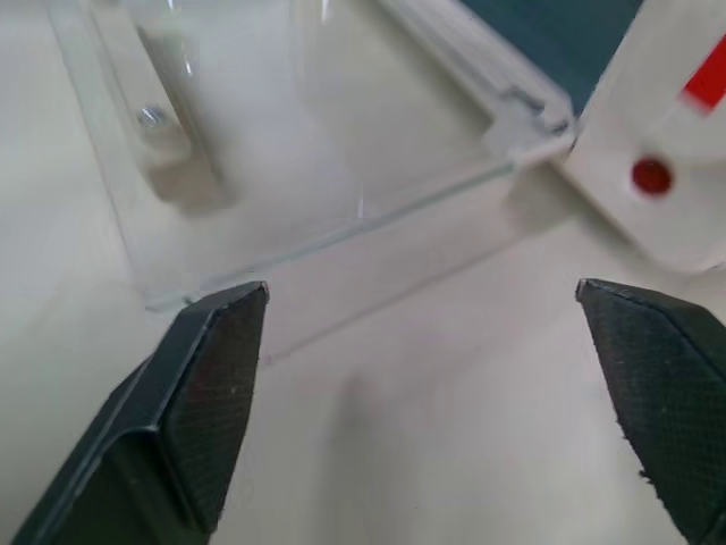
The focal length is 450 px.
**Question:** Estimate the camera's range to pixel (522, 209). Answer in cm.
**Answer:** Looks like 18.3 centimetres.

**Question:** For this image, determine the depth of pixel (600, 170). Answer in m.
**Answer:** That's 0.153 metres.

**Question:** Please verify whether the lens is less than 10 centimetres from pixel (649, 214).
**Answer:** No.

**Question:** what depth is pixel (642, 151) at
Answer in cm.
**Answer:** That's 13.9 centimetres.

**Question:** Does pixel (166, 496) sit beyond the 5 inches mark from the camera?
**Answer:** No.

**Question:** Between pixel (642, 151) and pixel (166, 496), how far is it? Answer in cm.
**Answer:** roughly 15.6 centimetres

